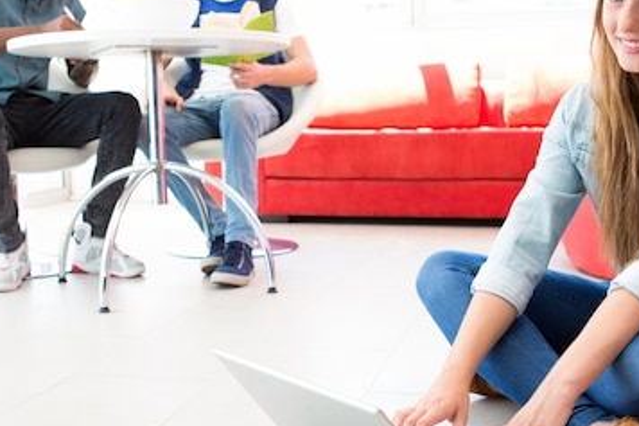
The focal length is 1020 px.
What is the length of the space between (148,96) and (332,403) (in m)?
1.83

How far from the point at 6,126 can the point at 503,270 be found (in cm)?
186

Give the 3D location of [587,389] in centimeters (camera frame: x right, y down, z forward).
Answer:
(37, 24, 140)

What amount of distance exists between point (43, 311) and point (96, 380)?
2.18ft

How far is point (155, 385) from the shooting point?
188cm

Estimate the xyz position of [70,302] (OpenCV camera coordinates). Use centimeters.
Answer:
(-64, 23, 263)

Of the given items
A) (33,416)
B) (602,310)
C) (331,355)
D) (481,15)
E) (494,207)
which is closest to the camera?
(602,310)

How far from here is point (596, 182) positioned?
146 centimetres

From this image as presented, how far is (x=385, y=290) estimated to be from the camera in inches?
109

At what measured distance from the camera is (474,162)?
4133mm

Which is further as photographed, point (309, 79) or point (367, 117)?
point (367, 117)

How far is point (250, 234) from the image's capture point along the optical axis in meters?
2.97

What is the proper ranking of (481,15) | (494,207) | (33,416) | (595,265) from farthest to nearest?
1. (481,15)
2. (494,207)
3. (595,265)
4. (33,416)

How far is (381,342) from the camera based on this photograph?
2.18 meters

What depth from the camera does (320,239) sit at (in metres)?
3.78

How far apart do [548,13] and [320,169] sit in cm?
157

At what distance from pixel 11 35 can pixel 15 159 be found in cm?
35

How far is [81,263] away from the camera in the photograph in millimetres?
2991

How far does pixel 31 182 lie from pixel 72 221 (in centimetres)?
233

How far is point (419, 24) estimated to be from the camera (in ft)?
17.0

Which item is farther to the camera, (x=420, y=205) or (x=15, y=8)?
(x=420, y=205)

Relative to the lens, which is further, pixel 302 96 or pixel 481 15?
pixel 481 15

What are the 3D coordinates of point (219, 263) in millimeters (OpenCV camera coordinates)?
(-289, 146, 2955)
